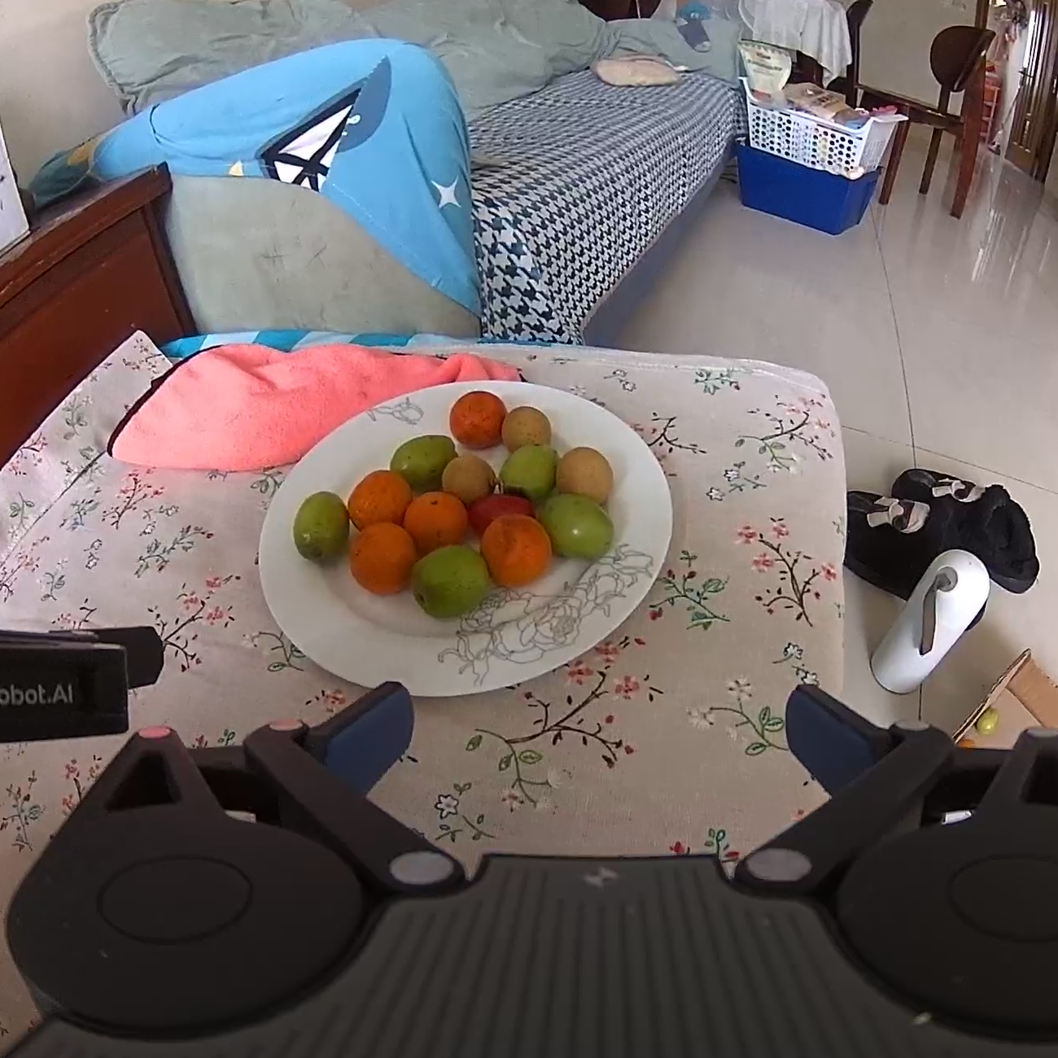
In a mirrored, selfie-style preview of this shot, which way from the white bottle at x=953, y=589 is the orange at x=514, y=545: left or right?
Right.
Suppose the image is mirrored across its horizontal midline. Is the white bottle at x=953, y=589 then right or left of centre?
Right.
Held at the same distance in front of a wrist camera, which would block more of the view, the white bottle at x=953, y=589 or the orange at x=514, y=545?
The white bottle.
Dragging the white plate at x=365, y=637 to the left in the image: away from the centre or toward the centre?
Away from the centre.
If the left arm grips the orange at x=514, y=545 across its width and the right arm grips the white plate at x=365, y=637 the same way, which arm's gripper is open wider, left arm or right arm?
Right arm.
